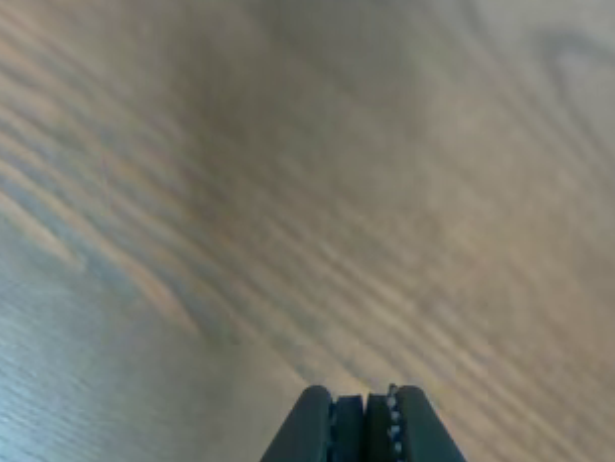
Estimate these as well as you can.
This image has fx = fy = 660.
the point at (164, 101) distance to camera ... 307 mm
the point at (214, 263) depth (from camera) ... 312 mm
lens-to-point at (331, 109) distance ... 336 mm
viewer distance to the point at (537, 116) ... 380 mm
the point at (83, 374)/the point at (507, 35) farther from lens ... the point at (507, 35)
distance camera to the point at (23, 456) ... 283 mm
